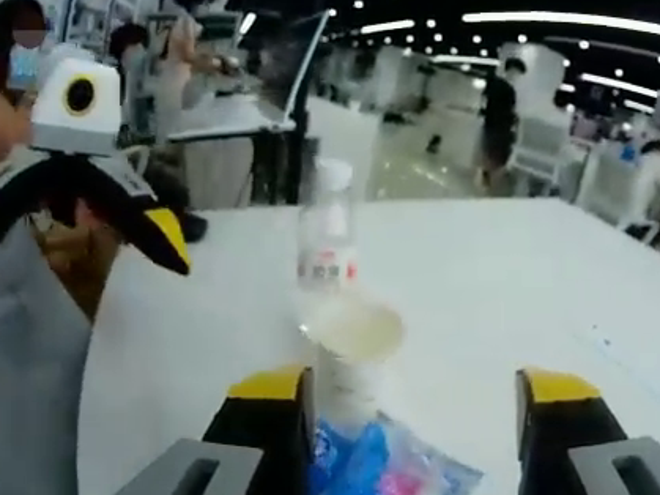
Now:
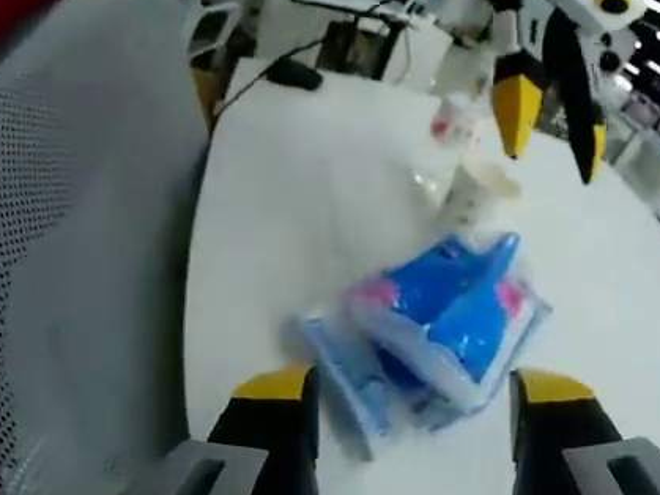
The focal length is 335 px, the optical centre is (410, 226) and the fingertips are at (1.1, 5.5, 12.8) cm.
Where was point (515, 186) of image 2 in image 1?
[397, 329]
